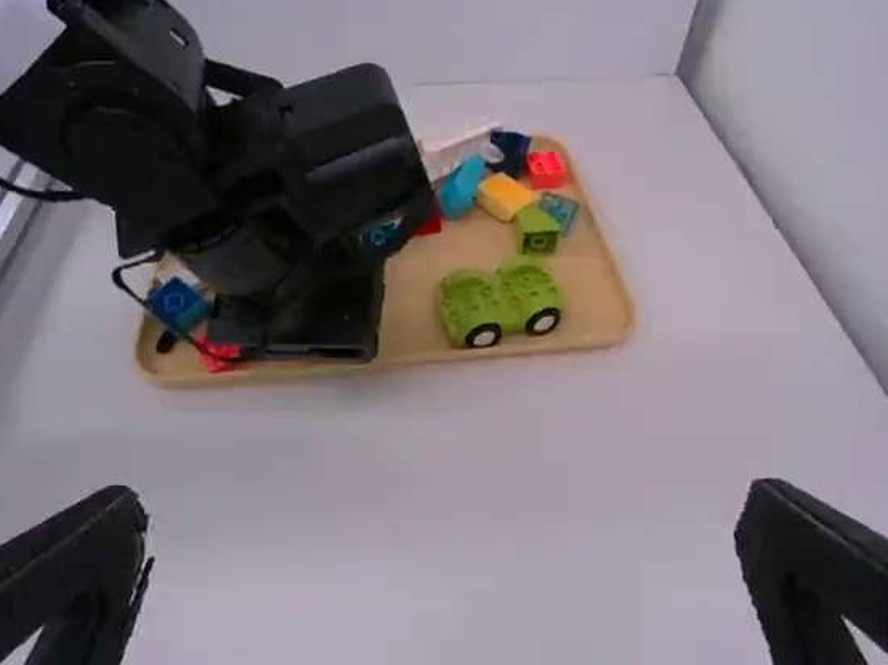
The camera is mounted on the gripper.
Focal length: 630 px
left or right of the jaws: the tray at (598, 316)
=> right
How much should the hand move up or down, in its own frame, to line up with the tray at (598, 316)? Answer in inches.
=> down: 6.5
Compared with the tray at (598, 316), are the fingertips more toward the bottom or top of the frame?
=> bottom
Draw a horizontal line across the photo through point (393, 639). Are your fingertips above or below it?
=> above
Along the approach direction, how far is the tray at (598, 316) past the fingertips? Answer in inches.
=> 14.5
